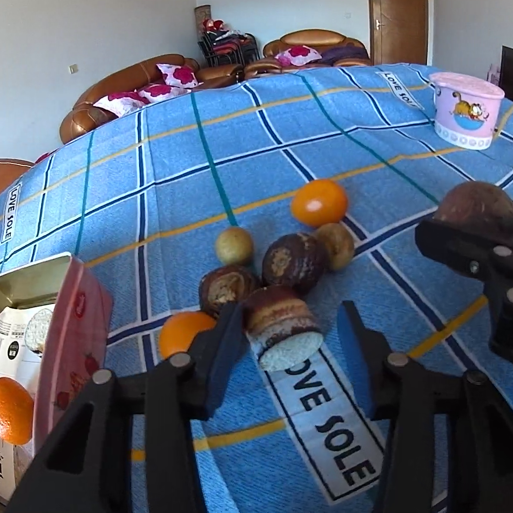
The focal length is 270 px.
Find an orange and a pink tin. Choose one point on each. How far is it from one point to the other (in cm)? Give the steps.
Orange: at (320, 204), depth ~ 18.4 cm
Pink tin: at (468, 103), depth ~ 23.9 cm
Gap in the image plane ~ 23.4 cm
Depth gap = 23.9 - 18.4 = 5.5 cm
Straight-line distance = sqrt(gap in the image plane**2 + depth gap**2) = sqrt(23.4**2 + 5.5**2) = 24.0 cm
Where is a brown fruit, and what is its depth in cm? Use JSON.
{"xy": [295, 262], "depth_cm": 14.3}
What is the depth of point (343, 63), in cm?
261.0
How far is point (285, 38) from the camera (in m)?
2.933
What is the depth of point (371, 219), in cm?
19.5
